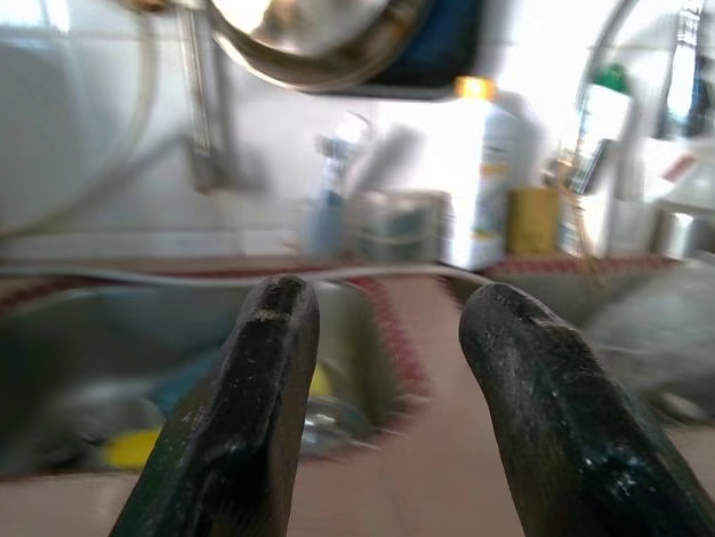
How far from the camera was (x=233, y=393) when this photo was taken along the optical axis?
6.2 centimetres

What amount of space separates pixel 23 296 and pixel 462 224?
19.78 inches

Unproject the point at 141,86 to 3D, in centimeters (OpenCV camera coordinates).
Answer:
(-26.2, -22.1, 55.3)

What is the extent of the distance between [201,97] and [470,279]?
0.384 metres

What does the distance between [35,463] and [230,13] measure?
1.674 ft

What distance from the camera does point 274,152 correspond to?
1.947 feet

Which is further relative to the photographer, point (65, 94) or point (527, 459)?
point (65, 94)

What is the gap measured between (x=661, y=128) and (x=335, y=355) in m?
0.435

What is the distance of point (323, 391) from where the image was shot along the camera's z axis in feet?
1.818

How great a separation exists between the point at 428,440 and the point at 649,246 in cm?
53.7

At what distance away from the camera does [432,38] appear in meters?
0.524

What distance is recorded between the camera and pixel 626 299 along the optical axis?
58.5 centimetres

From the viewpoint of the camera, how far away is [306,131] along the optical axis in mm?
590

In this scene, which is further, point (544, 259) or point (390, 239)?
point (544, 259)

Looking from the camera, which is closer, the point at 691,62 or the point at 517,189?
the point at 691,62

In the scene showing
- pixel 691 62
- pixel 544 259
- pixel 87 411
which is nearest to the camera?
pixel 691 62

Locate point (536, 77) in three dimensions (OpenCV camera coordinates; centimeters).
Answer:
(23.5, -25.2, 59.8)

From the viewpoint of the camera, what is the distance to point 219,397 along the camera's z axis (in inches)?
2.43

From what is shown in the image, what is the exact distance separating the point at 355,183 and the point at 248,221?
0.501 feet

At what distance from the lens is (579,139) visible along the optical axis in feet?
1.956

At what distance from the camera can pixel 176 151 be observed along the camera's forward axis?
57.8cm

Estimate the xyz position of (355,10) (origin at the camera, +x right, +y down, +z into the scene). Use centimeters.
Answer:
(-0.2, -27.1, 48.0)

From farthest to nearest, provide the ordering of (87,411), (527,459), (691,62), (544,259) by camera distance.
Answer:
(544,259), (87,411), (691,62), (527,459)
